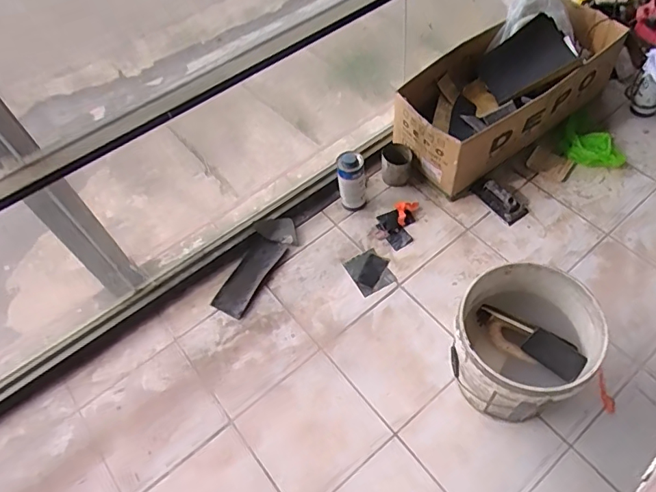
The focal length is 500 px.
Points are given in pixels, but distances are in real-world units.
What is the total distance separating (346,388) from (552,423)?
53.9 cm

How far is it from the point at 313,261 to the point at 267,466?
0.620 metres

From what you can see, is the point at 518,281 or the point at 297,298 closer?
the point at 518,281

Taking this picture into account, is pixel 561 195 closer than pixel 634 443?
No

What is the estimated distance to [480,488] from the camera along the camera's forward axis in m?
1.218

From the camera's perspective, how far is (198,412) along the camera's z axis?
4.614 ft

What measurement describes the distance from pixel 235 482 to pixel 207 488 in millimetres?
73

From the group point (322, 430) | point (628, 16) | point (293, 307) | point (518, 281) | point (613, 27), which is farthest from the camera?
point (628, 16)

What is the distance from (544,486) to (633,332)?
1.639 ft

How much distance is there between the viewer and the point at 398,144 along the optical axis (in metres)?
1.736

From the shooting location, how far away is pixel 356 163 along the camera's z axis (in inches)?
60.68

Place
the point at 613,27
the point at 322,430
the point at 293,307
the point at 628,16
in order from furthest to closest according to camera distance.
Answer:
the point at 628,16 → the point at 613,27 → the point at 293,307 → the point at 322,430

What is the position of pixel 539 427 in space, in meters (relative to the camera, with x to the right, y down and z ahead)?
(0.538, 0.462, 1.259)

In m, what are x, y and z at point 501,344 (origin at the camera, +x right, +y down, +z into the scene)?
(0.413, 0.235, 1.178)

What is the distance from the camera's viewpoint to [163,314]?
1.592m

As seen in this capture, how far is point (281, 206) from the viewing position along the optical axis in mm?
1744

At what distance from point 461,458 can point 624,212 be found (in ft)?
3.234

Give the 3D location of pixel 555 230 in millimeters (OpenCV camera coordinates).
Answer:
(741, -51, 1596)

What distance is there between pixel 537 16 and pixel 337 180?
0.930 meters

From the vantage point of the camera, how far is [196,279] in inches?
64.37

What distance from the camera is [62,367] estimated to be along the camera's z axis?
1.536 m

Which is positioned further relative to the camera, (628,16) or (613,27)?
(628,16)

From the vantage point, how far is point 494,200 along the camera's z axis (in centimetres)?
165.1
